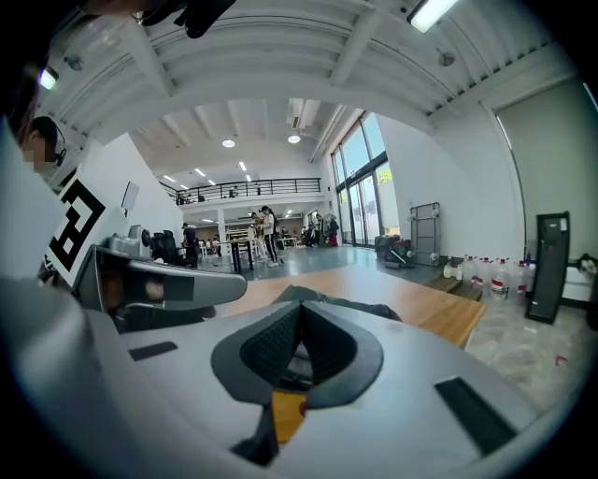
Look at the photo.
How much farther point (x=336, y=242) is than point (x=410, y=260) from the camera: 3.72 m.
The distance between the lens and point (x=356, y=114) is 3.53 m.
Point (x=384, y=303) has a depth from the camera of 0.54 m.
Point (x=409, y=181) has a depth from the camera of 2.33 m.
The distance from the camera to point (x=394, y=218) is 3.23 m.
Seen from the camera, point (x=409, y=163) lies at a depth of 2.24 m.
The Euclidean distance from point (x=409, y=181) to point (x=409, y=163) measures 0.38 m.
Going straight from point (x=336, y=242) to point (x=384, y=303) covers 5.67 m.
